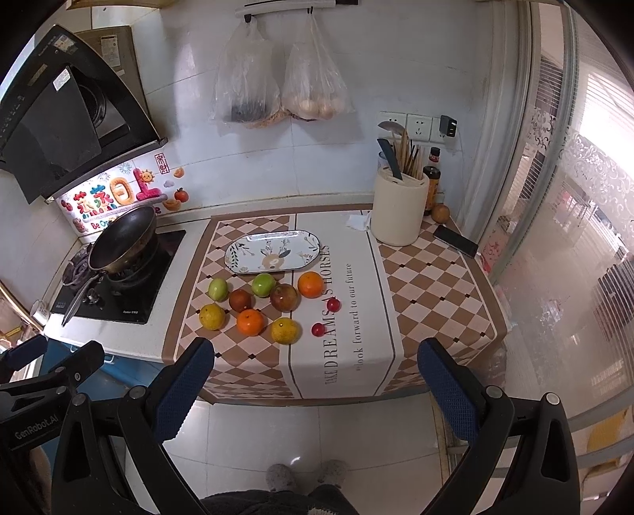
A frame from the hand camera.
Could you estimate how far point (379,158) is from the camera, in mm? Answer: 671 mm
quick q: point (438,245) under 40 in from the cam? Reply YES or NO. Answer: YES
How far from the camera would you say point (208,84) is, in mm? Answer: 504 mm
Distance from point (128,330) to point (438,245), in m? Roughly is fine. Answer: 0.97 m
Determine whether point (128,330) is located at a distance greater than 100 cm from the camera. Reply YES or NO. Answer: NO
